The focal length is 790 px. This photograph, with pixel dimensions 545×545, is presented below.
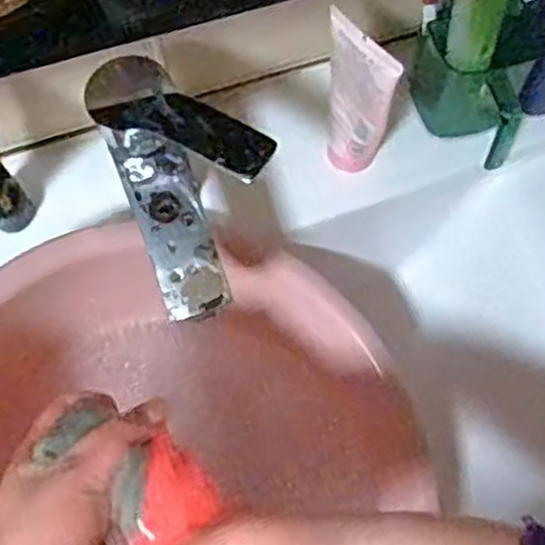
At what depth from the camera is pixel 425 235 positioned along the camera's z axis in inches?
26.60

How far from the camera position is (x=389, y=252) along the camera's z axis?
0.699m

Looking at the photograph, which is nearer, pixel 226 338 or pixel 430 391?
pixel 226 338

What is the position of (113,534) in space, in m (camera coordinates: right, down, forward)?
(-0.074, 0.122, 0.398)

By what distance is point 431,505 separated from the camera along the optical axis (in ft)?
1.875

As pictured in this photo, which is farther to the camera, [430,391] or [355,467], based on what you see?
[430,391]

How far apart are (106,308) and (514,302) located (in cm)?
31.8

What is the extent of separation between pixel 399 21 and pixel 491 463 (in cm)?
35.2

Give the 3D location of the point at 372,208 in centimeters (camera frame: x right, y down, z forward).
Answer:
(8.9, -5.8, 69.9)

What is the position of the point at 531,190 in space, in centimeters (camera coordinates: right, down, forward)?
(20.3, -6.4, 60.7)

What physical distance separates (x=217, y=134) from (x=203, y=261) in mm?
77

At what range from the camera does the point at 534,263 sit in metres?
0.612

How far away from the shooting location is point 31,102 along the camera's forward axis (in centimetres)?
55.4

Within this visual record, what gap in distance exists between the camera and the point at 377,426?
585mm

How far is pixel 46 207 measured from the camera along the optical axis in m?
0.609

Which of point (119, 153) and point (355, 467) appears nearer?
point (119, 153)

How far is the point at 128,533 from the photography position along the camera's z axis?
15.62 inches

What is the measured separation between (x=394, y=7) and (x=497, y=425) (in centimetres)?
33.6

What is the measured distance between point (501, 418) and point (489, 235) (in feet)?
0.475

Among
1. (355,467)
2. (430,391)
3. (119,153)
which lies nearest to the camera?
(119,153)

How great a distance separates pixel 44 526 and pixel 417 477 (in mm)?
287

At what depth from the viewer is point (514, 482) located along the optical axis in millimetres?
622

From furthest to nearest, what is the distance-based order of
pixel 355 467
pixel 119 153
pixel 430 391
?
pixel 430 391
pixel 355 467
pixel 119 153
